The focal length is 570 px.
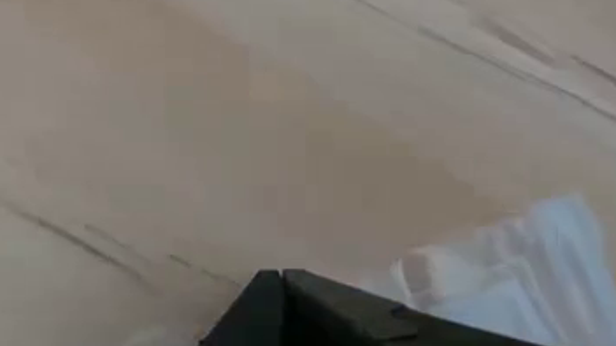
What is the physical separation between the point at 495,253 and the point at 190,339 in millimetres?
59

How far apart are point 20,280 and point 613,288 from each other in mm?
108

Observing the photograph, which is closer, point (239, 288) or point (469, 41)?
point (239, 288)

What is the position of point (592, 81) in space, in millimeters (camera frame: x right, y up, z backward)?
(58, 19, -128)

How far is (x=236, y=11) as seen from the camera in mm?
116

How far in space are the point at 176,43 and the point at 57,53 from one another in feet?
0.077

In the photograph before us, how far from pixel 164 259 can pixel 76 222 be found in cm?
1.7

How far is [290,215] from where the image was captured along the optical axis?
4.12 inches

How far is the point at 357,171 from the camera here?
10.9 cm

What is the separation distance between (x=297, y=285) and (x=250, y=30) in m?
0.052

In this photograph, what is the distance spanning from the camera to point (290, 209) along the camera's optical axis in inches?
4.12

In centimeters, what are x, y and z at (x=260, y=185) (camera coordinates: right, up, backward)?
(-0.9, -0.2, -10.5)

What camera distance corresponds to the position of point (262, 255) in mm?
102

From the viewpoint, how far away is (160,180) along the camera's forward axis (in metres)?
0.104

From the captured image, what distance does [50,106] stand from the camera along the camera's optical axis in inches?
4.06

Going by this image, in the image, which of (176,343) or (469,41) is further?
(469,41)

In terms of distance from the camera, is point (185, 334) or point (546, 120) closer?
point (185, 334)

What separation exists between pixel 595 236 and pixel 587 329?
0.018 metres

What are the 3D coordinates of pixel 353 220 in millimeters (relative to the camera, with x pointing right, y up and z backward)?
(8, -9, -107)

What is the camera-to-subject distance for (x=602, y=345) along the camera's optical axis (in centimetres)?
11.3

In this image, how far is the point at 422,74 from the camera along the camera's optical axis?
0.119m
